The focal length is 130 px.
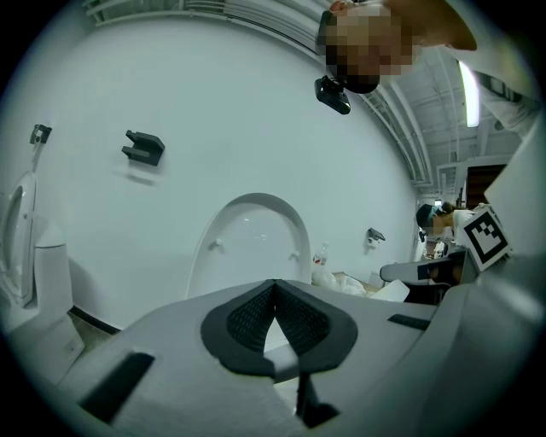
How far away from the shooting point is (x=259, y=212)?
386 mm

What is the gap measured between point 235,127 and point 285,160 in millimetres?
315

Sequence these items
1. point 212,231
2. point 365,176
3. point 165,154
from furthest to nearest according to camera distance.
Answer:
point 365,176
point 165,154
point 212,231

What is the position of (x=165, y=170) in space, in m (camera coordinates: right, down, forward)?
(-0.460, -0.202, 0.444)

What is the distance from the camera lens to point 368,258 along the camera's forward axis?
3.457ft

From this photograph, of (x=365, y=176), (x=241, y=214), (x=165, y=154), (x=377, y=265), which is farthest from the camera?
(x=377, y=265)

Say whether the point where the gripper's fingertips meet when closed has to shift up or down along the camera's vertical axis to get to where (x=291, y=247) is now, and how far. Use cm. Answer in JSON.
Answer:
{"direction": "down", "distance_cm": 5.2}

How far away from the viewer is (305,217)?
0.728 meters

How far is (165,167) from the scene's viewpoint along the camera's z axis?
0.444 meters

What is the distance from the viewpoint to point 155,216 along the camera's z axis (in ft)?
1.424

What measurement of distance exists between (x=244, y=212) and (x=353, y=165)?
3.395 ft

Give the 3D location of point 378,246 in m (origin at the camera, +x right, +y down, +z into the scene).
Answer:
(1.138, 0.314, 1.137)

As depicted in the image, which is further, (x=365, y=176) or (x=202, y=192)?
(x=365, y=176)

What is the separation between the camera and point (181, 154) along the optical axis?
1.537 feet

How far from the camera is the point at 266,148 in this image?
628 mm

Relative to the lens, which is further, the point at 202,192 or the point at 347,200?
the point at 347,200

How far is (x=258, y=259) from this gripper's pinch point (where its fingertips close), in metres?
0.268

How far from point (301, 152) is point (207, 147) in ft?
1.695

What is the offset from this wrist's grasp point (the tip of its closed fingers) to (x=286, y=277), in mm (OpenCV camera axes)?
(39, 148, 291)

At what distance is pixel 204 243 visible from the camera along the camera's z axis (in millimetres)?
278

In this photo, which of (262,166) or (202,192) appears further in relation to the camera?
(262,166)

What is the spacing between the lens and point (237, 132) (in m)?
0.565

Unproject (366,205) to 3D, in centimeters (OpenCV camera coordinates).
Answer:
(84.5, -10.5, 100.5)

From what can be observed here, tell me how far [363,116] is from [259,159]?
56.95 inches

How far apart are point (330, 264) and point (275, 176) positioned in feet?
2.258

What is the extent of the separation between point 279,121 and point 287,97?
241mm

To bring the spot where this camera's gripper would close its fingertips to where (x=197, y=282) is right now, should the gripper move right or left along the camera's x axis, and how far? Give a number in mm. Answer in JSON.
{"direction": "left", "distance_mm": 184}
